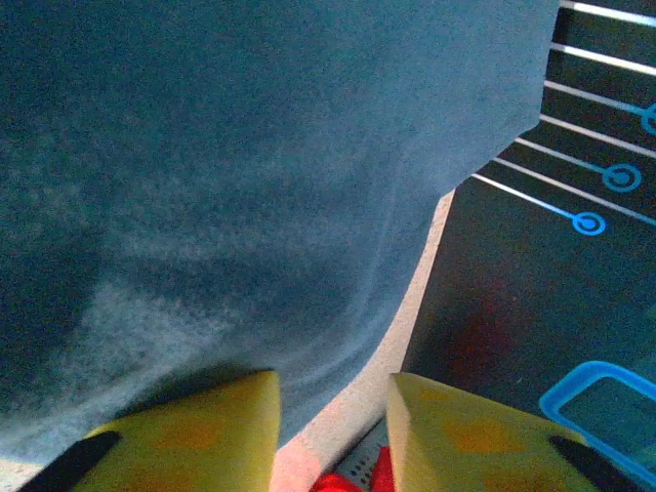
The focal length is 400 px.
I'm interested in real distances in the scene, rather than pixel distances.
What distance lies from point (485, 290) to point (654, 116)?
0.184m

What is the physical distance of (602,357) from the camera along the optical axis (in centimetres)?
30.5

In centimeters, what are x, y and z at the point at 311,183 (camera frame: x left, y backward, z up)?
(0.4, -8.5, 1.3)

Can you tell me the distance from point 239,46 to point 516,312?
332 mm

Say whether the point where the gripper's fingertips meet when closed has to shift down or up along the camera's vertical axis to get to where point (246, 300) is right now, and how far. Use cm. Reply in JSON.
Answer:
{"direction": "up", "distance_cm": 2.3}

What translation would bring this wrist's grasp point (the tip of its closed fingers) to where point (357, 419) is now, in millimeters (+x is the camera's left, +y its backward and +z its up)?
(-32, -366, -167)

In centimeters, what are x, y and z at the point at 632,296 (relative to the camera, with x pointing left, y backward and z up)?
(-19.7, -25.5, -3.3)

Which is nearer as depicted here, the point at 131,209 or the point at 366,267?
the point at 131,209

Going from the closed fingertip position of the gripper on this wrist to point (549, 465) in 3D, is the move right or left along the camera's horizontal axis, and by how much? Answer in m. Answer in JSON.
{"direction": "right", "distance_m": 0.030}

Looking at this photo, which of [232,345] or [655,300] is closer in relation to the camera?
[232,345]

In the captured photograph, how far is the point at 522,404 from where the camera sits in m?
0.416

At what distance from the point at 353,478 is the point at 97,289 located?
53.2 centimetres

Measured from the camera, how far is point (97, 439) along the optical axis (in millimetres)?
62

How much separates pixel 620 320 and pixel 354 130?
10.99 inches

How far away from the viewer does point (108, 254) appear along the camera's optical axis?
0.062 m

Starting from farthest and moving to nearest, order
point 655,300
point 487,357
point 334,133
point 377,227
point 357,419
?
point 357,419
point 487,357
point 655,300
point 377,227
point 334,133

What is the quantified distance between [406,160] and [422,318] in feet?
1.118

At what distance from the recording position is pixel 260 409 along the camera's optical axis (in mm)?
76

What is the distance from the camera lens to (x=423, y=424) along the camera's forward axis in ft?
0.216

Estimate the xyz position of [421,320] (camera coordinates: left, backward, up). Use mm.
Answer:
(-102, -435, -82)

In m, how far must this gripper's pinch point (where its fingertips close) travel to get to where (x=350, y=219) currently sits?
0.041

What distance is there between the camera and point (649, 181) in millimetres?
207

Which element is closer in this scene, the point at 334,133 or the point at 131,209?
the point at 131,209

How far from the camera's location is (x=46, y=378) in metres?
0.063

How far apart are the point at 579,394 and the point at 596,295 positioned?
0.419 feet

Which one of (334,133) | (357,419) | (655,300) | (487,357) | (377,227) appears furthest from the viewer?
(357,419)

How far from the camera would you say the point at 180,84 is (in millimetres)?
61
